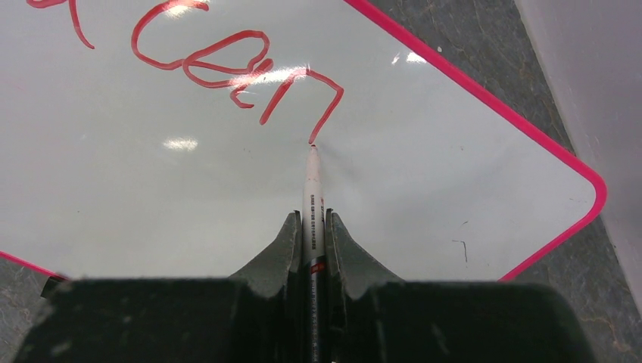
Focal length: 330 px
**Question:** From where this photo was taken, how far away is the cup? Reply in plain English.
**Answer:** I don't see any cup in this image.

**Question:** How much distance separates the camera from the board at (228, 197)? Reply in plain English.
**Answer:** From where the picture was taken, the board at (228, 197) is about 21.5 centimeters away.

**Question:** distance from the spot at (179, 218) to the spot at (576, 217)? Reply in plain English.
**Answer:** The actual distance between the spot at (179, 218) and the spot at (576, 217) is close to 25.8 centimeters.

**Question:** Give a pixel on a white marker, and its distance along the optical axis in centimeters.
**Answer:** (310, 182), 15.7 centimeters

